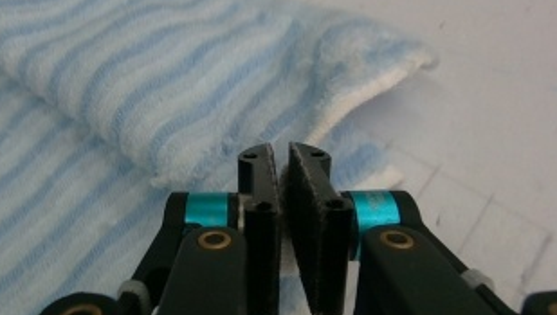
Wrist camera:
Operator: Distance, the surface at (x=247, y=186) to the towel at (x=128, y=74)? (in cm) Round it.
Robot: 9 centimetres or so.
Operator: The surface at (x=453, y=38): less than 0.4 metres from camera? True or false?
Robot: true
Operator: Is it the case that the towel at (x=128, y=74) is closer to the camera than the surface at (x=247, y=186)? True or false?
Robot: false
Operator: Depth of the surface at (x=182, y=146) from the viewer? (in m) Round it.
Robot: The depth is 0.14 metres.
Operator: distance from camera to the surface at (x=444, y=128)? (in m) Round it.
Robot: The camera is 0.16 metres from the surface at (x=444, y=128).
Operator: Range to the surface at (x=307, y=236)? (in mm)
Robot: Its depth is about 86 millimetres.
